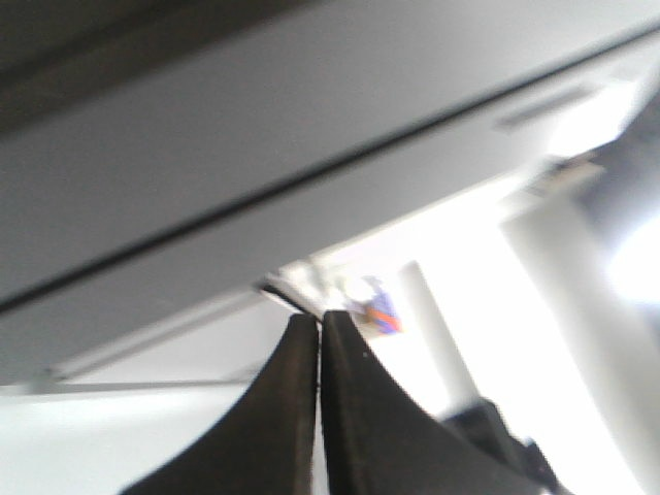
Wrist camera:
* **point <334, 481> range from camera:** 2.9 inches
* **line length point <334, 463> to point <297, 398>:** 0.4 inches
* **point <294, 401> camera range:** 3.1 inches
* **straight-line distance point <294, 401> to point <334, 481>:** 0.5 inches
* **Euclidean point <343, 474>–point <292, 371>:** 0.9 inches
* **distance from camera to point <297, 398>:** 3.1 inches
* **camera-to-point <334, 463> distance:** 2.9 inches
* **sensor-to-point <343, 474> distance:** 2.6 inches
